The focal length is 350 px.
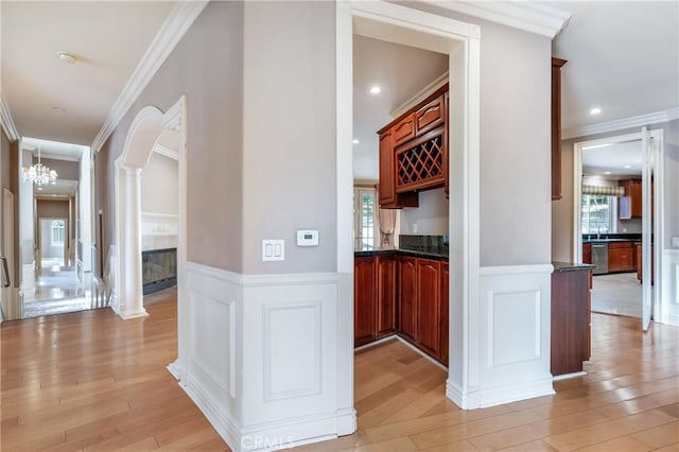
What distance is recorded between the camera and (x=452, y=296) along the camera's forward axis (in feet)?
8.04

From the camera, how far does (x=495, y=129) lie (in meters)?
2.42

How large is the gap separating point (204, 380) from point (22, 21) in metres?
3.05

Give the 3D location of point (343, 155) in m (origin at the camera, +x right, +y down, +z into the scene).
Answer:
(0.02, -0.41, 2.02)

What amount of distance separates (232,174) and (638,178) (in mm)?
11915

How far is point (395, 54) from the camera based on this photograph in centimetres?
296

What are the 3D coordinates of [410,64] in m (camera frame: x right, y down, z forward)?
(0.63, -1.45, 3.12)

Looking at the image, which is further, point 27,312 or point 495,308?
point 27,312

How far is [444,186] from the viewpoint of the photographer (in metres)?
3.20

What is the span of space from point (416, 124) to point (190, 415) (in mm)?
3089

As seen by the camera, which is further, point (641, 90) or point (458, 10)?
point (641, 90)

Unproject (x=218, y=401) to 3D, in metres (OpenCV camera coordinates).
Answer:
(-0.75, 1.08, 2.13)

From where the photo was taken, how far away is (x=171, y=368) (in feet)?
9.54

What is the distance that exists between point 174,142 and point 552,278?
6.41 m

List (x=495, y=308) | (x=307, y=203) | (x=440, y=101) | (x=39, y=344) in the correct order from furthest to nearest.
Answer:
1. (x=39, y=344)
2. (x=440, y=101)
3. (x=495, y=308)
4. (x=307, y=203)

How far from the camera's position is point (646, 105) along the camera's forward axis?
4.21 metres

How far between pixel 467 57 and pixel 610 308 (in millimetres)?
4901

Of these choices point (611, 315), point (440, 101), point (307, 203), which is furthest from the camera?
point (611, 315)

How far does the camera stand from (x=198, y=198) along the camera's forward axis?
8.11 feet

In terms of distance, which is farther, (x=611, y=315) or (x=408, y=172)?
(x=611, y=315)

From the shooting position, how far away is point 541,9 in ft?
7.88

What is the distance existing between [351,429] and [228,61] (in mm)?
2246

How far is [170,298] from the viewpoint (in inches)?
230
